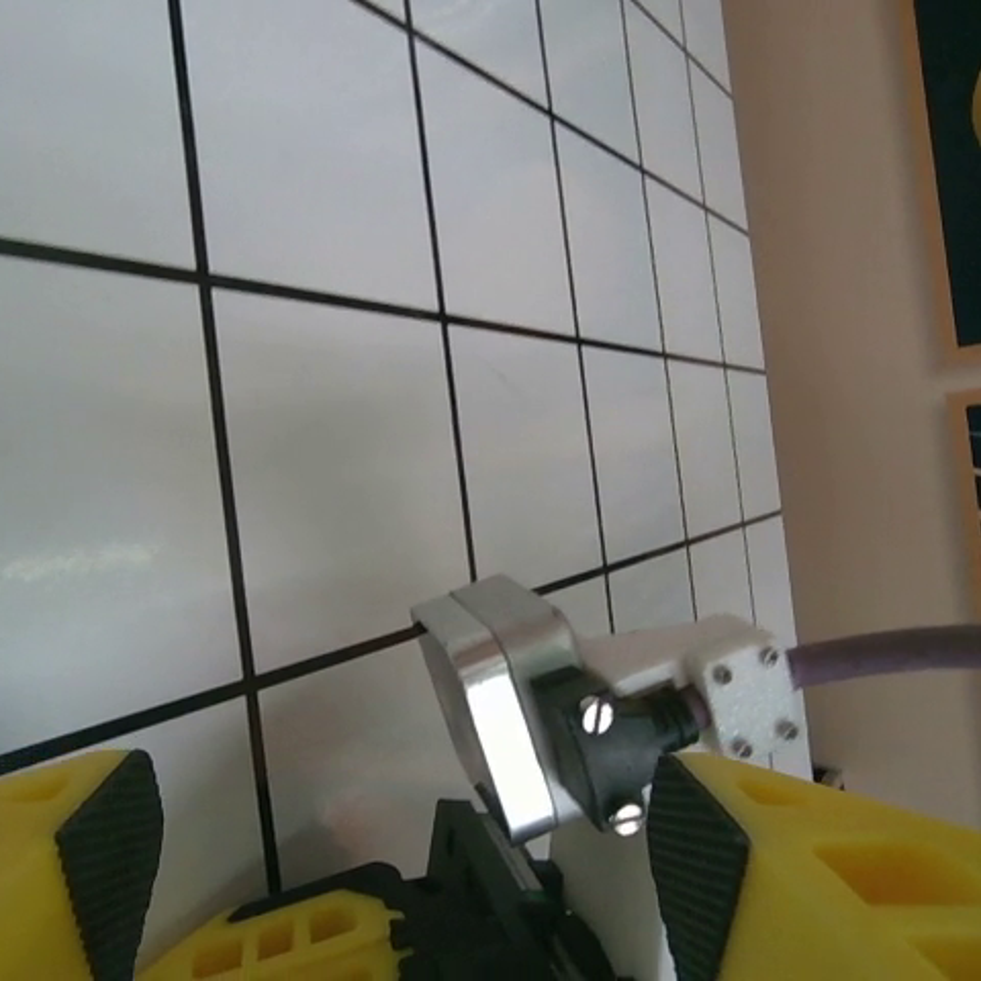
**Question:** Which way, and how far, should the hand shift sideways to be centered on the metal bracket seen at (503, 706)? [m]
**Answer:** 0.017 m to the right

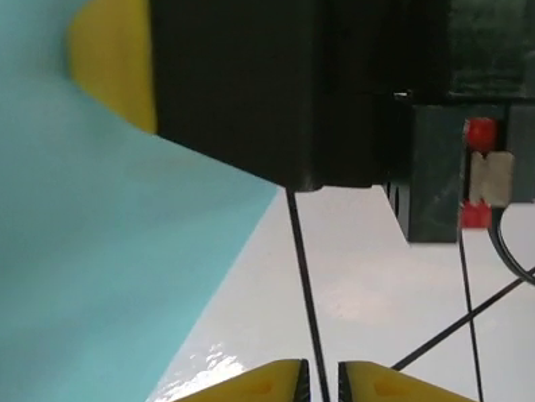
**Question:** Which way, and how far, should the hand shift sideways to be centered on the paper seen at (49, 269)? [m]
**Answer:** 0.067 m to the left

